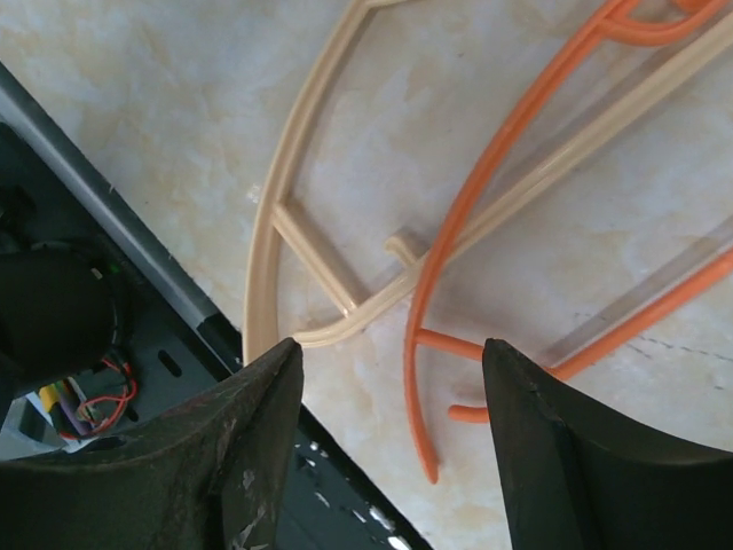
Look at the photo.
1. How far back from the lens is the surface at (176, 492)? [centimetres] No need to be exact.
7 centimetres, roughly.
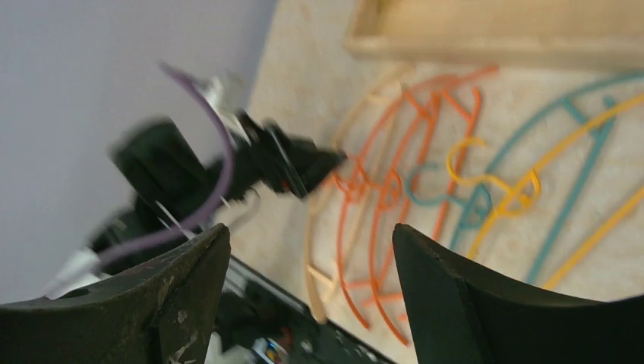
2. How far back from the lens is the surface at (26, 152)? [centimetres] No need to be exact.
53 centimetres, roughly.
